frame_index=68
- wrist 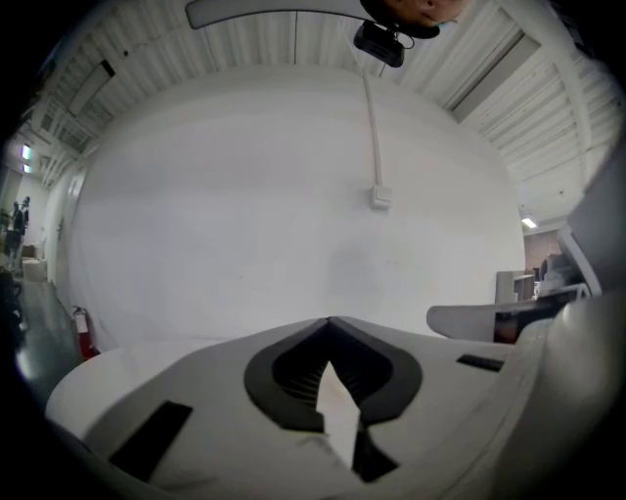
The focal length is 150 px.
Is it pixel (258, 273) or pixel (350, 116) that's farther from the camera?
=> Pixel (350, 116)
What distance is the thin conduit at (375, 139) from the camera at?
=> 23.2 in
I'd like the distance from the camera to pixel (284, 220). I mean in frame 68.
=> 20.5 in
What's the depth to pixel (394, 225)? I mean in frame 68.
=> 22.8 in
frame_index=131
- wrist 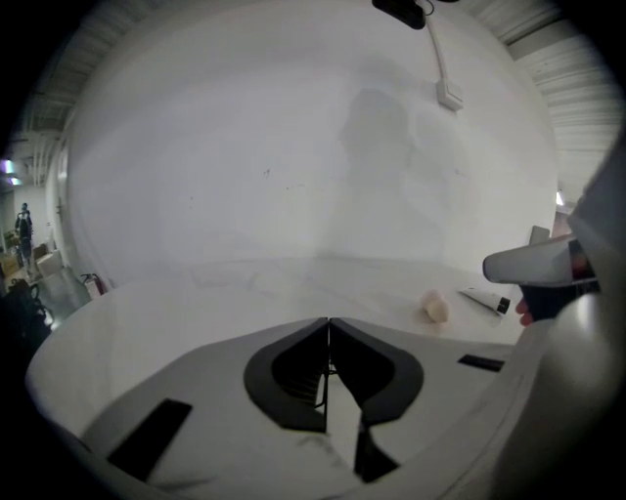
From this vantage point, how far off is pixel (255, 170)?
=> 12.7 in
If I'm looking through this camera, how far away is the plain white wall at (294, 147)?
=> 12.4 in
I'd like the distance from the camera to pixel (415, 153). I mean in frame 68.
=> 24.1 in
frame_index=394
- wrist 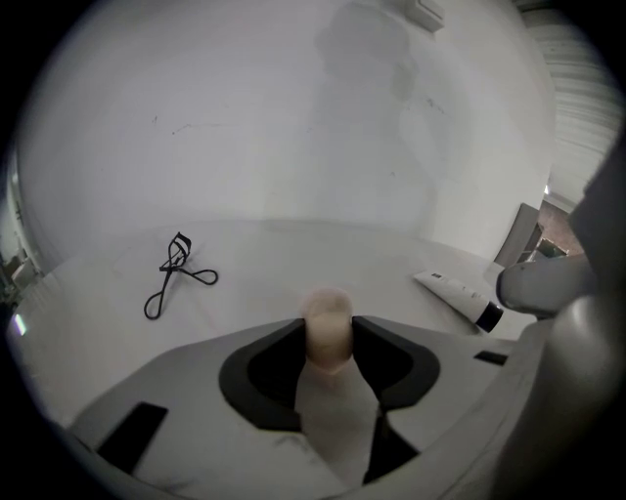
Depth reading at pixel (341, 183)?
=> 10.4 in
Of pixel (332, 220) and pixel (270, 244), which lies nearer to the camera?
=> Pixel (270, 244)
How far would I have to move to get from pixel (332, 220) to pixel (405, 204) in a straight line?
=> 7.2 in
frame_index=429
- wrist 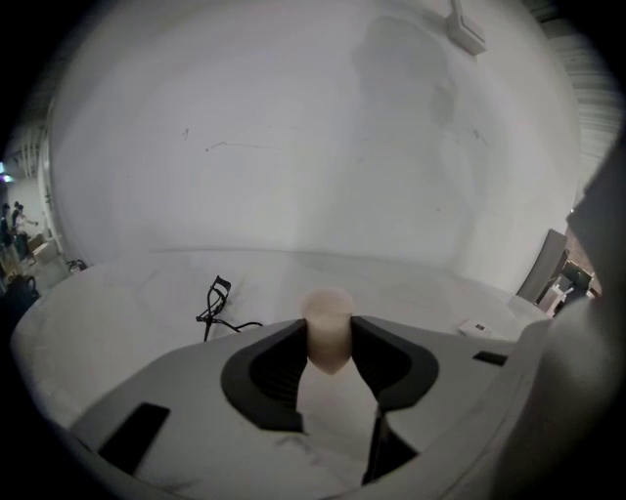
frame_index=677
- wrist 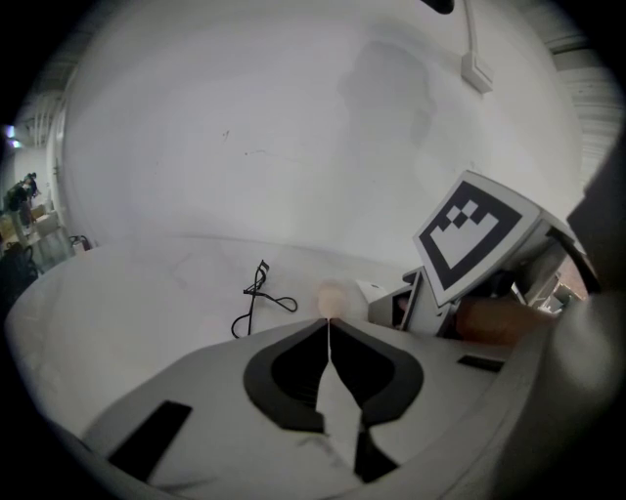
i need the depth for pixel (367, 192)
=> 10.9 in
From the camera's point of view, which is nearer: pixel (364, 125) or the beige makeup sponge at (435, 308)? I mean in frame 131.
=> The beige makeup sponge at (435, 308)
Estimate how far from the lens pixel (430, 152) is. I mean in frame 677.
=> 9.4 in
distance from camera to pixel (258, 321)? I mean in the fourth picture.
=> 5.1 in
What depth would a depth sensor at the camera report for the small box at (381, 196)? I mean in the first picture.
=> 21.0 in
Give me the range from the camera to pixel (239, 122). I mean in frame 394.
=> 7.1 in
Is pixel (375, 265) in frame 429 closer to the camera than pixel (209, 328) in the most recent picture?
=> No
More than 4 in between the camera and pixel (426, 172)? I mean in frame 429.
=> Yes
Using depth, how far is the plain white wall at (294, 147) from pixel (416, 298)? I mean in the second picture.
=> 16.7 in
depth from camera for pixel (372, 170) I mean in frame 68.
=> 22.8 in
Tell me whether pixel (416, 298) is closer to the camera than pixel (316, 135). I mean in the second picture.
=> Yes
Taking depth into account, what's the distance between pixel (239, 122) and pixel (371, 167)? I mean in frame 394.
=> 9.8 in
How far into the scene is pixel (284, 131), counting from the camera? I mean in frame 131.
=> 11.8 in
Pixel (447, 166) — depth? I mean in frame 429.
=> 8.1 in
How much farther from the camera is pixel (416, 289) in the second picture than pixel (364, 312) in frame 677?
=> 3.0 in
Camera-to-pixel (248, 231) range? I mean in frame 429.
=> 9.5 in
